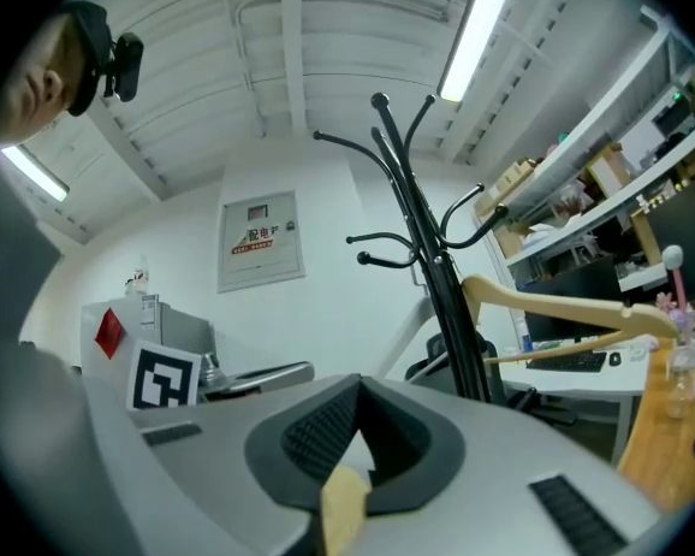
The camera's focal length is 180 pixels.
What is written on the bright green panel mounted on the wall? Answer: The wall panel is grey, not green; it bears Chinese characters.
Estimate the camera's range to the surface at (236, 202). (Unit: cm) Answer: approx. 100.6 cm
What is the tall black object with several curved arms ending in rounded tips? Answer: It is a coat rack.
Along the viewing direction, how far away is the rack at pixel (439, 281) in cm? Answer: approx. 27.4 cm
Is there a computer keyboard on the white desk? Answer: Yes, there is.
